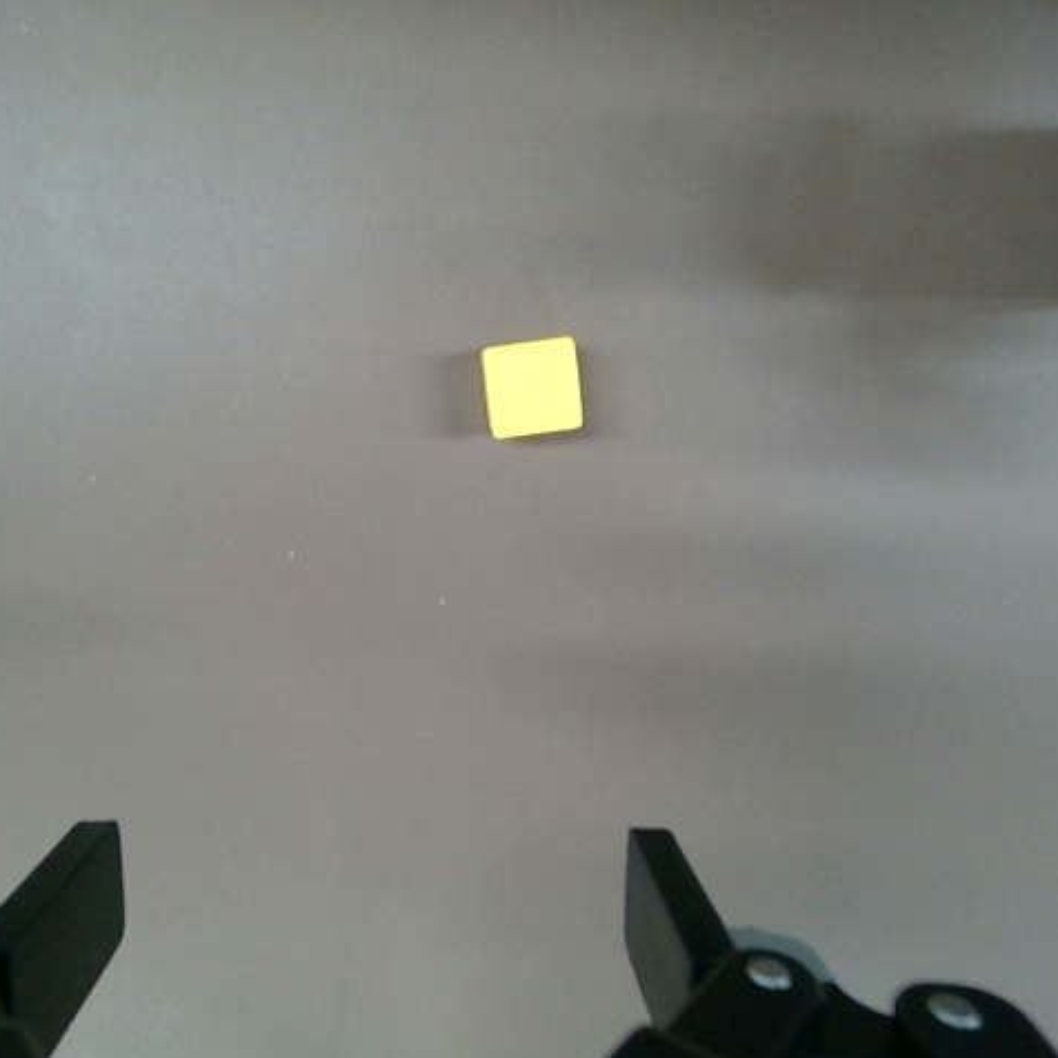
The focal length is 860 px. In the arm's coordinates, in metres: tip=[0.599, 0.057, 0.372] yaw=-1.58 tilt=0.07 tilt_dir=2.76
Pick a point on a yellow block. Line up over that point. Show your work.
Yellow block: pixel (534, 390)
Going straight down, the gripper lands at: (430, 525)
Gap right in the image ≈ 0.059 m
Gap up in the image ≈ 0.083 m
Image right, in the arm's axes = (cos(yaw), sin(yaw)) = (cos(-1.58), sin(-1.58)) = (-0.009, -1.000)
Image up, in the arm's axes = (-sin(yaw), cos(yaw)) = (1.000, -0.009)
Move = gap right · image right + gap up · image up = 0.059 · (-0.009, -1.000) + 0.083 · (1.000, -0.009) = (0.082, -0.060) m
Goal = tip + move = (0.599, 0.057) + (0.082, -0.060) = (0.681, -0.003) m
Distance to move = √(0.082² + (-0.060)²) = 0.102 m
Lined up before the move (within 0.02 m)? 0.102 ≥ 0.02, so no
